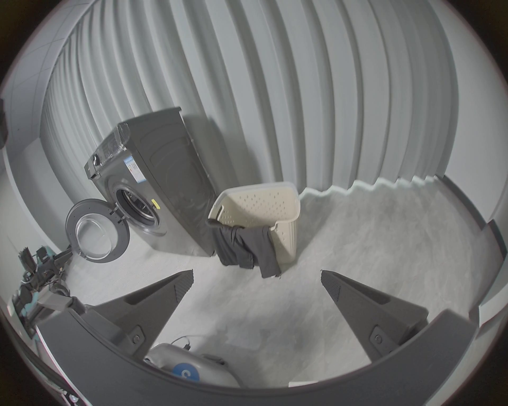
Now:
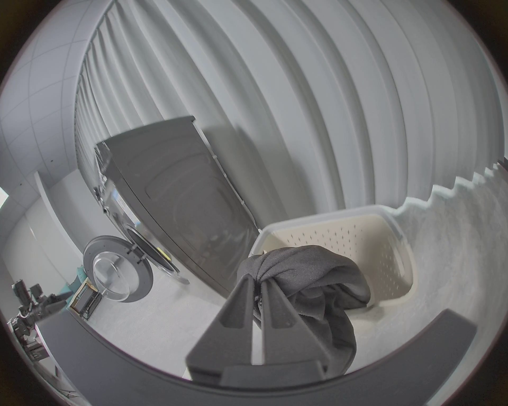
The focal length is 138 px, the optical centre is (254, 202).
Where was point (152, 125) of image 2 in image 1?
[153, 114]
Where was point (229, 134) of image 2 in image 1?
[203, 122]
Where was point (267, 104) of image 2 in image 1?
[236, 105]
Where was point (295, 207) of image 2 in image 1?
[246, 183]
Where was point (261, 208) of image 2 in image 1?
[221, 182]
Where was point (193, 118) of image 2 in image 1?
[179, 109]
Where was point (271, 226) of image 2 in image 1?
[227, 190]
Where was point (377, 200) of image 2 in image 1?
[307, 185]
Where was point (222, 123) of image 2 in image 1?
[198, 113]
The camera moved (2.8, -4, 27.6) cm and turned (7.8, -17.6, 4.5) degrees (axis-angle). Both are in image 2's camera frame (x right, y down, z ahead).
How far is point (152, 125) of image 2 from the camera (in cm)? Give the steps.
Same point in image 1: (153, 114)
Lens distortion: too large to triangulate
Depth ≈ 35.2 cm
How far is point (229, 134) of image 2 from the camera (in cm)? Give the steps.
Same point in image 1: (203, 122)
Lens distortion: too large to triangulate
Depth ≈ 68.3 cm
